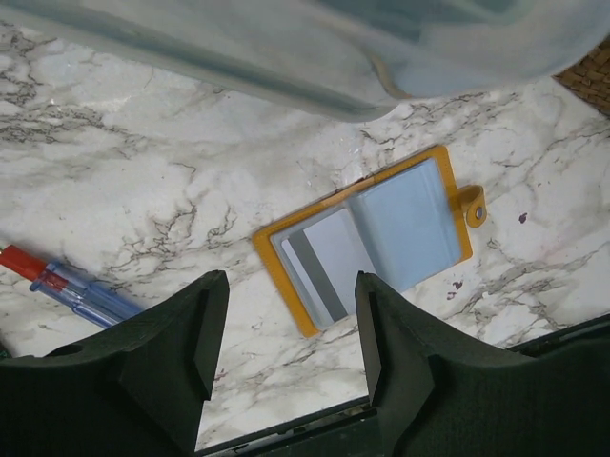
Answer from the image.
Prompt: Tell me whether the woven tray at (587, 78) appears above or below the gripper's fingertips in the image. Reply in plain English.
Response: In the image, the woven tray at (587, 78) is above the gripper's fingertips.

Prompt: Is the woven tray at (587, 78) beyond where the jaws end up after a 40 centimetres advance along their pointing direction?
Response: No

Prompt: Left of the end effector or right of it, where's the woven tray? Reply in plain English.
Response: The woven tray is positioned to the gripper's right.

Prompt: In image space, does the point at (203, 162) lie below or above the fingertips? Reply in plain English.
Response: The point at (203, 162) appears above the fingertips in the photo.

